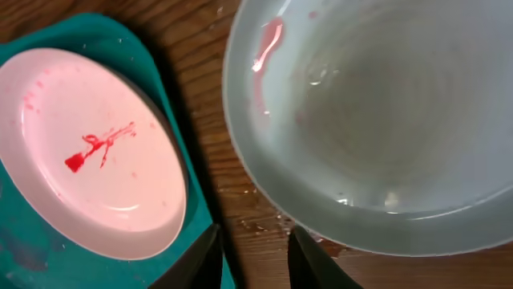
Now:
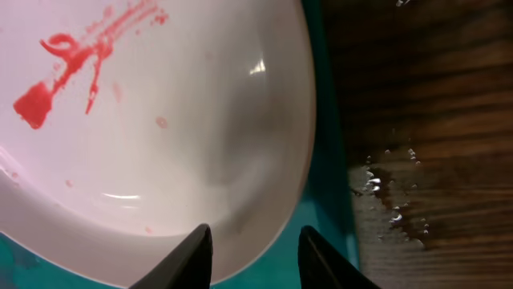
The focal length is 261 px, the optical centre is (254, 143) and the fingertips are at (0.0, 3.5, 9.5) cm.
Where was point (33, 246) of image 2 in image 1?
[68, 234]
